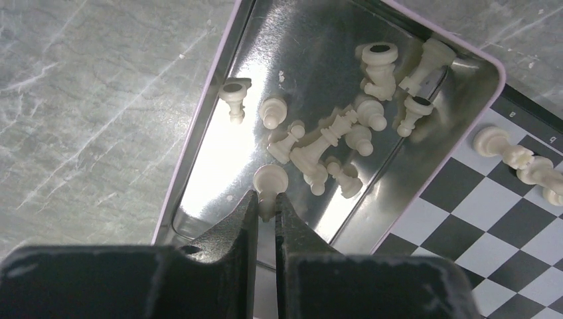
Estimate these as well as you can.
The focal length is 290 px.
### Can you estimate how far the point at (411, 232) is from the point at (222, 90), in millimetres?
I'd say 154 millimetres.

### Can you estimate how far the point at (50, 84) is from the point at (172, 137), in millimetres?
I'd say 78 millimetres.

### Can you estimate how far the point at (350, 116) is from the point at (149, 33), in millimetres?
I'd say 123 millimetres.

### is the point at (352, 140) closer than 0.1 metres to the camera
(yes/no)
No

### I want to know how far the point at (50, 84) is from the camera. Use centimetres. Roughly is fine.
Approximately 17 centimetres.

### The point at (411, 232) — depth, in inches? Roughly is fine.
Depth: 8 inches.

